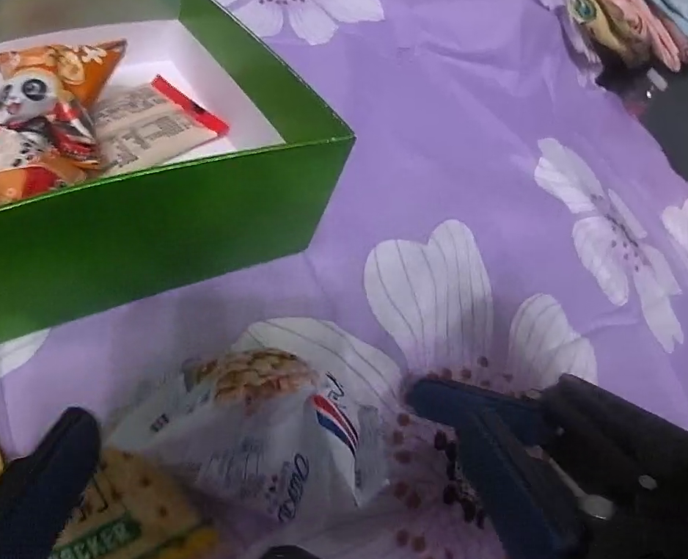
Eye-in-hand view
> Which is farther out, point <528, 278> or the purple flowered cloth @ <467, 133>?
The purple flowered cloth @ <467, 133> lies farther out.
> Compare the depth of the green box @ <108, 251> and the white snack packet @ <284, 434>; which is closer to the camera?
The white snack packet, it seems.
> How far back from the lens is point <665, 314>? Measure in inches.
Maybe 13.4in.
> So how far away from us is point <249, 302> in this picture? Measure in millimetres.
It's 194mm away.
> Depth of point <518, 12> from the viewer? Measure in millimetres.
The depth is 468mm.
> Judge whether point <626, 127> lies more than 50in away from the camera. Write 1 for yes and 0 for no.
0
